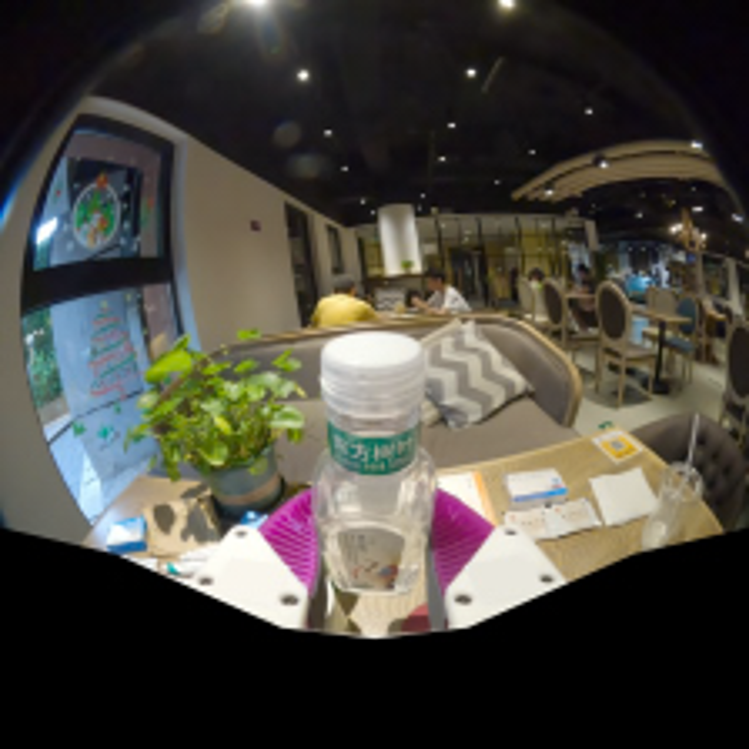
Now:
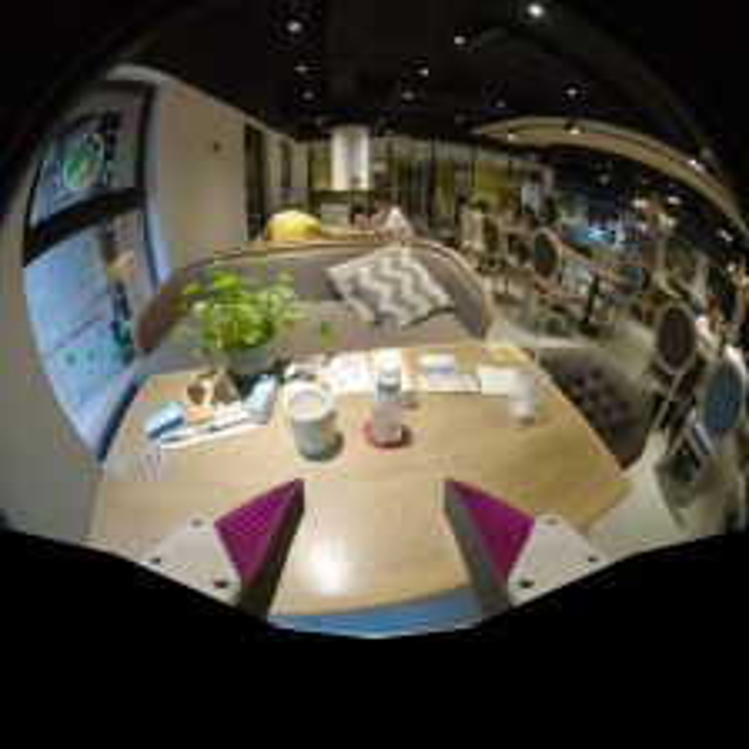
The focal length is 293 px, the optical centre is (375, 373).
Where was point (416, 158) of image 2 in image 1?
[464, 237]
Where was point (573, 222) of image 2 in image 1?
[621, 275]
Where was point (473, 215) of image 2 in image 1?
[530, 286]
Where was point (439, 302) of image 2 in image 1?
[515, 387]
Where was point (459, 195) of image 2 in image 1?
[511, 270]
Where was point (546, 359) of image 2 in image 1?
[650, 438]
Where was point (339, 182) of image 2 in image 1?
[391, 266]
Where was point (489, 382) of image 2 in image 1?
[611, 503]
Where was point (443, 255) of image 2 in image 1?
[512, 329]
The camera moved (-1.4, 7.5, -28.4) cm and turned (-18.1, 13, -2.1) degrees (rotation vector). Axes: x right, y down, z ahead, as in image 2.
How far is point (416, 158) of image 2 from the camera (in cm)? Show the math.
Match in image 1: (464, 237)
Lens distortion: too large to triangulate
Depth by eye ≈ 486.2 cm
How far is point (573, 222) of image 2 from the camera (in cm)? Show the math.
Match in image 1: (621, 275)
Lens distortion: too large to triangulate
Depth by eye ≈ 480.8 cm
